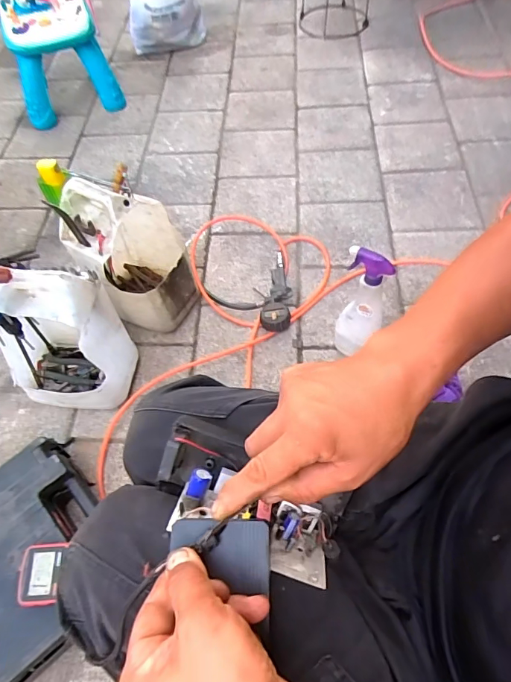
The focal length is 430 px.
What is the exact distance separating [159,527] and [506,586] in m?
0.254

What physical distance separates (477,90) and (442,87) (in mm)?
114

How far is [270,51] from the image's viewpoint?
1.739 m

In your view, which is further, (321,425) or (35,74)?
(35,74)

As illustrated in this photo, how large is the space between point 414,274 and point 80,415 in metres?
0.878

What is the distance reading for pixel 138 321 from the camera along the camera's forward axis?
3.337ft

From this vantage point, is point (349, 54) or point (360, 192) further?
point (349, 54)

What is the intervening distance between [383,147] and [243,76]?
2.012 feet

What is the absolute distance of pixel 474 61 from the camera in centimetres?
164.2

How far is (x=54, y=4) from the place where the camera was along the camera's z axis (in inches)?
52.15

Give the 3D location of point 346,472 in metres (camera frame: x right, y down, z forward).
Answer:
(0.065, 0.095, 0.296)

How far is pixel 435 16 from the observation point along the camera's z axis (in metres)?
1.827

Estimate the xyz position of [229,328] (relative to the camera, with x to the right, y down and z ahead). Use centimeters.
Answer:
(-6.2, -2.4, 105.1)

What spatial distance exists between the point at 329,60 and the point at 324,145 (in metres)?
0.552

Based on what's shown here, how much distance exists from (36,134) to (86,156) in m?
0.200

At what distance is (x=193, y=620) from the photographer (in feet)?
0.735

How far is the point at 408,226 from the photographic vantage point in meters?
1.218

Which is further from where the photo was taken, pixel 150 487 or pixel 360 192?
pixel 360 192

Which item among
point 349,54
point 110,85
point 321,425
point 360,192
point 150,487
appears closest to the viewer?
point 321,425

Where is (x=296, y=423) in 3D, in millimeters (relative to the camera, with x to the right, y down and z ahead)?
(28, 58, 288)

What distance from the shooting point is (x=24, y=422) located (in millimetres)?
916

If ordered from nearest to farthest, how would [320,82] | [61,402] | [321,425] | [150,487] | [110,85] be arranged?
[321,425] < [150,487] < [61,402] < [110,85] < [320,82]

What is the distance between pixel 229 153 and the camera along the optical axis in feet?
4.714
